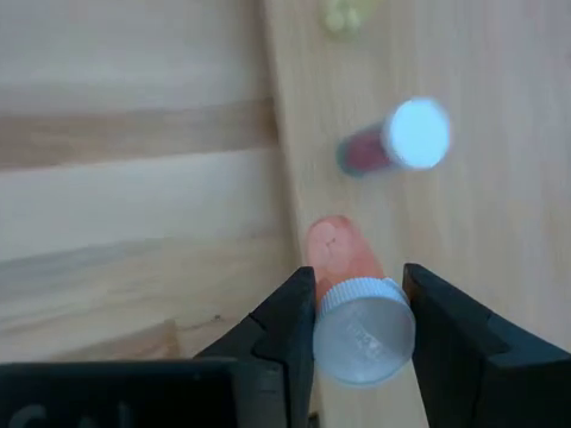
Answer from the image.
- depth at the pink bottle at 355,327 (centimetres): 8.5
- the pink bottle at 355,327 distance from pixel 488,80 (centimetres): 19.7
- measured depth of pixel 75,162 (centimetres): 21.3
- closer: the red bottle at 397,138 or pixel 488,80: red bottle at 397,138
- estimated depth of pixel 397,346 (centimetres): 8.6
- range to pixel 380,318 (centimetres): 8.4
